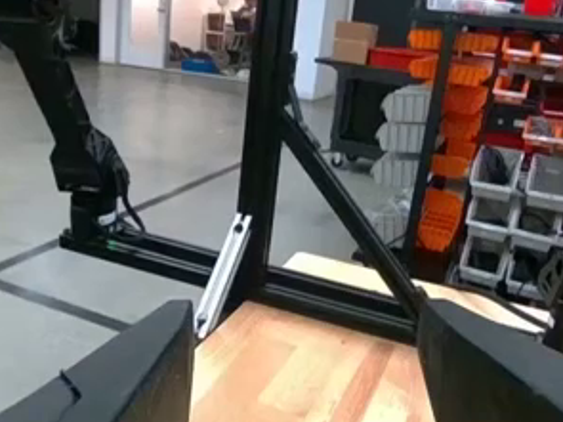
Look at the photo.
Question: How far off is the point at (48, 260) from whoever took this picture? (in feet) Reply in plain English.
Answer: Maybe 9.2 ft.

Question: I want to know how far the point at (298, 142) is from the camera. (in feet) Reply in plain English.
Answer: Depth: 2.3 ft.

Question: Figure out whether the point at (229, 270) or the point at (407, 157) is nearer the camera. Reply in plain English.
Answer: The point at (229, 270), by the look of it.

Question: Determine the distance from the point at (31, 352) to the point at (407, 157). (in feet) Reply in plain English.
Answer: Around 5.7 ft.

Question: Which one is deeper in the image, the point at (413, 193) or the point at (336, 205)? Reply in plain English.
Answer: The point at (413, 193), by depth.

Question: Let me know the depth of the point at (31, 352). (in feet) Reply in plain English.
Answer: 6.9 ft or so.

